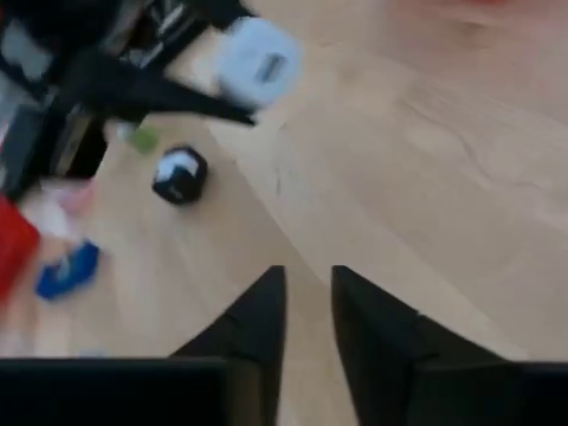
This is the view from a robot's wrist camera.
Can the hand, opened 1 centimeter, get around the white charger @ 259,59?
no
